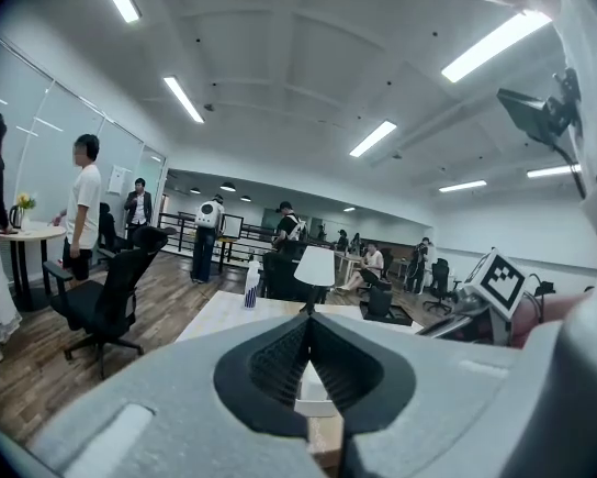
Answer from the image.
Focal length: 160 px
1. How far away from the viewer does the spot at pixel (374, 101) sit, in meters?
2.238
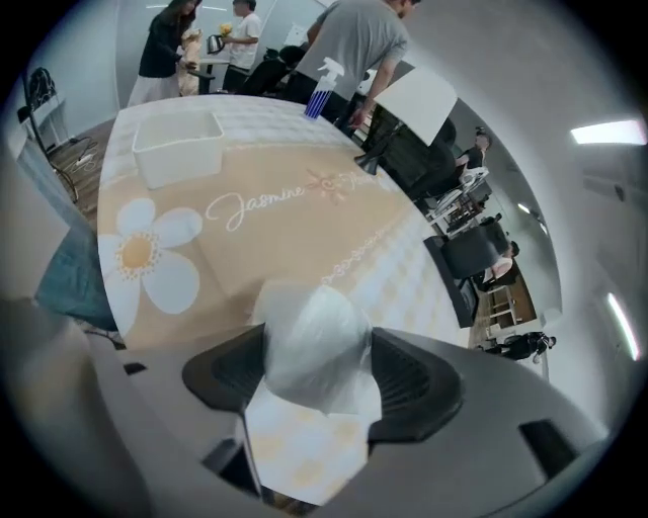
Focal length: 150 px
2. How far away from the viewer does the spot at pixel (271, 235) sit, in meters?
0.205
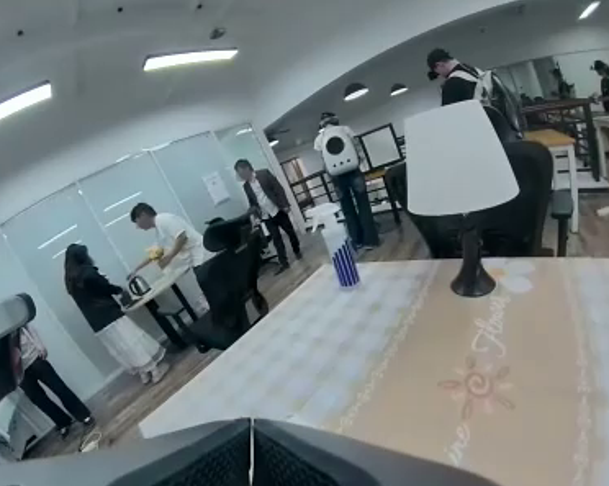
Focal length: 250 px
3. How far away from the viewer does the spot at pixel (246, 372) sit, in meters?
0.491
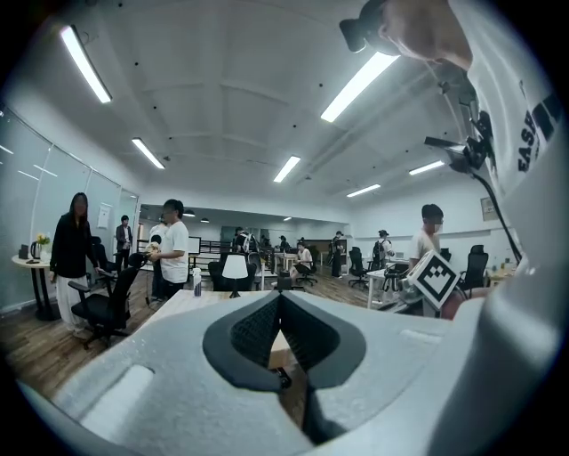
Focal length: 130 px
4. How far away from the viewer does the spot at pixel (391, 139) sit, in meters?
2.202
